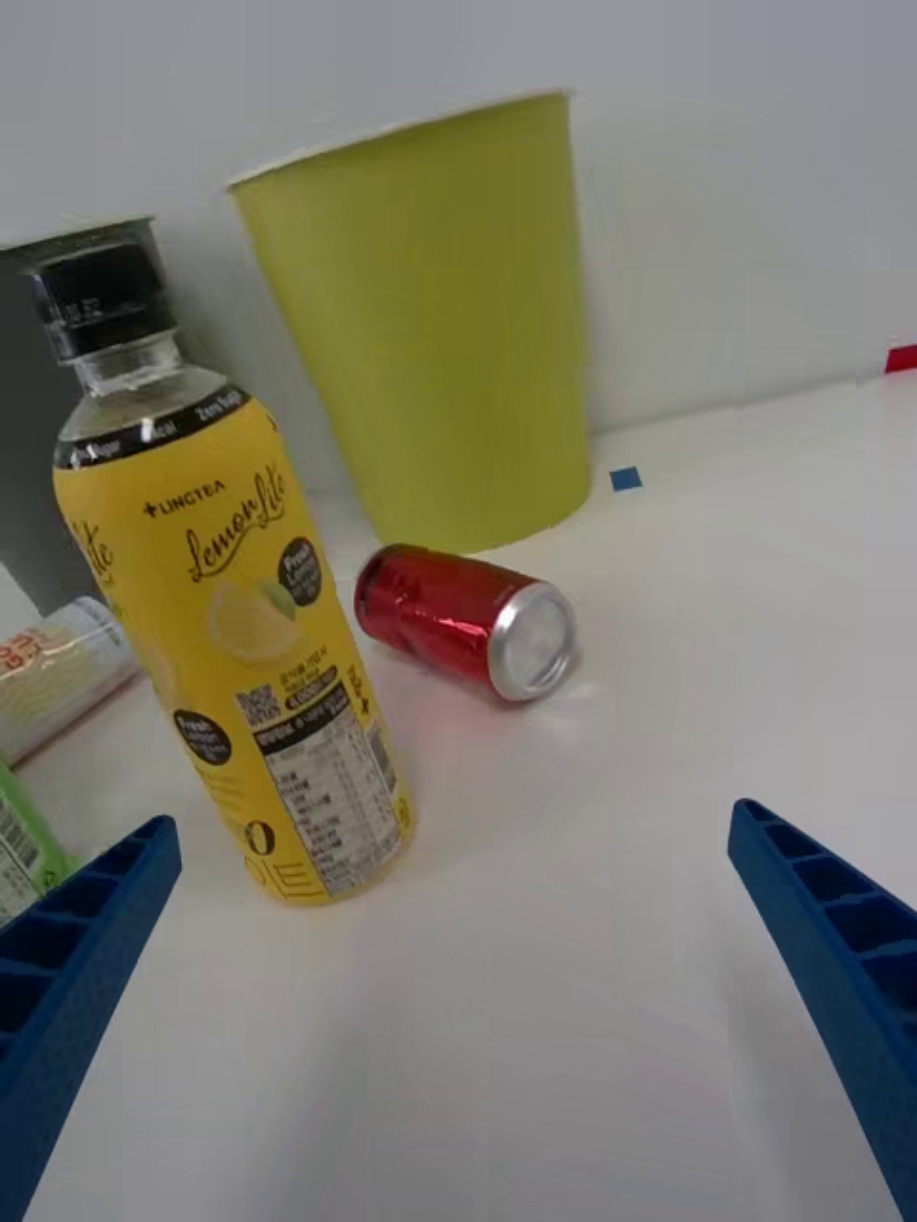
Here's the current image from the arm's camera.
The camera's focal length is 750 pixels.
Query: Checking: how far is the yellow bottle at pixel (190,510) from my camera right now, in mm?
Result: 184 mm
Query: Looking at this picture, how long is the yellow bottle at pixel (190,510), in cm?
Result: 20.3 cm
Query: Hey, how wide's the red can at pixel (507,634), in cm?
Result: 5.1 cm
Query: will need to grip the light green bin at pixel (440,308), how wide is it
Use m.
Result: 0.166 m
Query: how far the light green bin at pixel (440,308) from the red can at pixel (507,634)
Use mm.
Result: 190 mm
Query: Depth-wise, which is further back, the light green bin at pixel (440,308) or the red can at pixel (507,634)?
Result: the light green bin
